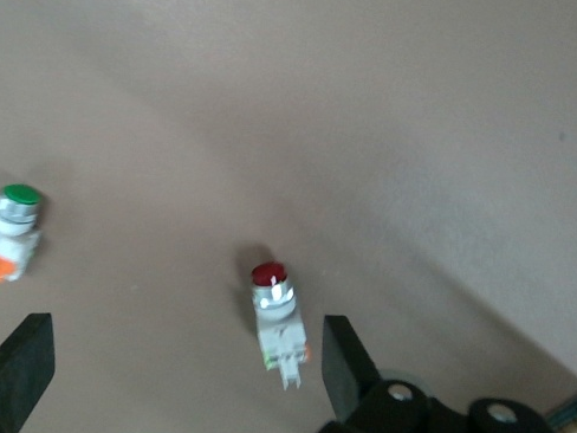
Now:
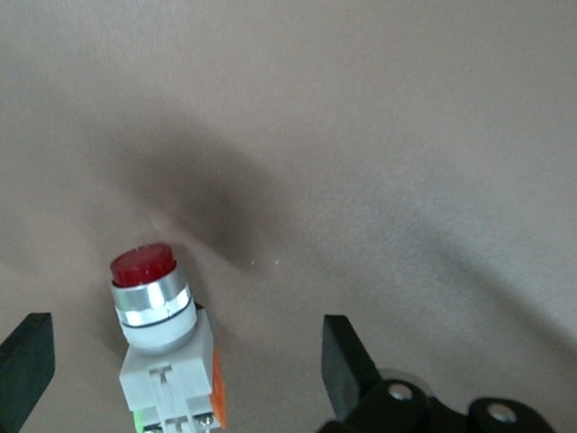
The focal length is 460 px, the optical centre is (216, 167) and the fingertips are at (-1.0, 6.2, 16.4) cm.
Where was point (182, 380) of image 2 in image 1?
[291, 334]
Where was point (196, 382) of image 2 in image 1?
[298, 335]
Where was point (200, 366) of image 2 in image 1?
[301, 327]
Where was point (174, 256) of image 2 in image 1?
[284, 269]
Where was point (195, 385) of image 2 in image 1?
[297, 336]
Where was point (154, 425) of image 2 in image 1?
[276, 356]
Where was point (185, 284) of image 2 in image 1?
[290, 284]
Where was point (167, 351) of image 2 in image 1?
[281, 320]
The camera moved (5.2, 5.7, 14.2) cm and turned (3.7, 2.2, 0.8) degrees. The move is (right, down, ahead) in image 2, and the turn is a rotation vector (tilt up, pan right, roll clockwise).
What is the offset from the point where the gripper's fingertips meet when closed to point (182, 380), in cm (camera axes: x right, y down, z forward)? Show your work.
Same point in image 1: (291, 334)
Lens distortion: small
Without the rotation = (291, 334) rotated by (-3.7, -2.2, -0.8) degrees = (277, 366)
Disparity in x = 277 − 182 = 95 px
Pixels from centre = 277 − 216 = 61 px
Depth = (focal length × move right − pixels from centre × move ahead) / disparity = (460 × 5.2 − 61 × 14.2) / 95 = (2392 − 866.2) / 95 = 1525.8 / 95 = 16.1 cm
Right of the camera = (x − centre x) × depth / focal length = (182 − 216) × 16.1 / 460 = -1.2 cm
Down from the camera = (y − centre y) × depth / focal length = (380 − 167) × 16.1 / 460 = 7.5 cm
Offset = (right, down, depth) − fingertips = (-1.2, 7.5, 16.1) − (-1.0, 6.2, 16.4) = (-0.2, 1.3, -0.3) cm
Would the fingertips close on that exact spot? maybe
